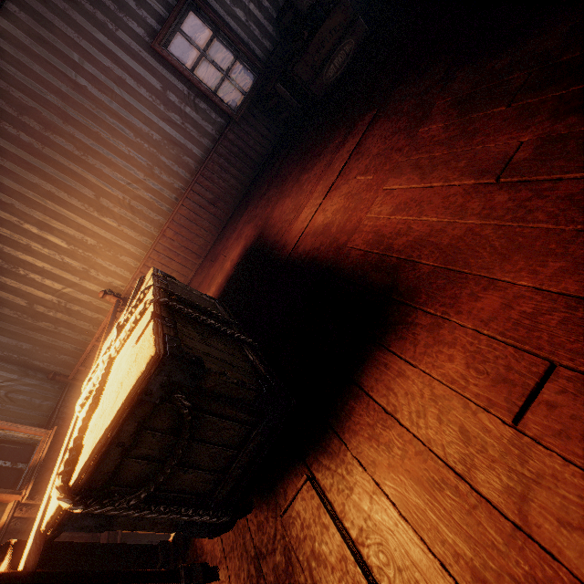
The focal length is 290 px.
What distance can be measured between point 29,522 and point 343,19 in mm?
6915

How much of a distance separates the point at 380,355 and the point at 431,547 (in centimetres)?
73

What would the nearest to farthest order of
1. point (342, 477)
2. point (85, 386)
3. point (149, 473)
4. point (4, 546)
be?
point (342, 477)
point (149, 473)
point (4, 546)
point (85, 386)

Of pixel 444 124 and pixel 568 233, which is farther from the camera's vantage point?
pixel 444 124

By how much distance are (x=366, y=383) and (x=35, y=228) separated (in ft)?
17.6

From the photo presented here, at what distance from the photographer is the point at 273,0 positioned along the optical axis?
4918mm

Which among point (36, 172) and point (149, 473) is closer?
point (149, 473)

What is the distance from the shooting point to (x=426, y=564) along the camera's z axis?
0.96m

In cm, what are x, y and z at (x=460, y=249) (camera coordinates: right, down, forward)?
(82, -21, 142)

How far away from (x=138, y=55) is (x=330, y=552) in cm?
612

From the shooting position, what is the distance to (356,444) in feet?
4.42

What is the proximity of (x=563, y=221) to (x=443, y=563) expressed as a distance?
1.29m

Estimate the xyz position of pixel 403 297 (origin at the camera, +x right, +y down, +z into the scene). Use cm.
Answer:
(59, 3, 154)

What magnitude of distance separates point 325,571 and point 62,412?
15.9ft

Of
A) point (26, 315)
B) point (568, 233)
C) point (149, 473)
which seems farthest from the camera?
point (26, 315)

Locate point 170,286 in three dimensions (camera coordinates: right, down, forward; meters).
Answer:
(-1.19, -0.06, 2.84)

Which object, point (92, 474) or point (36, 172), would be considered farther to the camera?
point (36, 172)

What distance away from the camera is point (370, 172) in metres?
2.38

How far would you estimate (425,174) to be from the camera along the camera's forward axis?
1864 mm

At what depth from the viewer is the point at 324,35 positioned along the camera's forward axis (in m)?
3.95

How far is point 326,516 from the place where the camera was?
1264 millimetres

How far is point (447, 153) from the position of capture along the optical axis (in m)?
1.80

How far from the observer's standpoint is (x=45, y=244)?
14.8ft
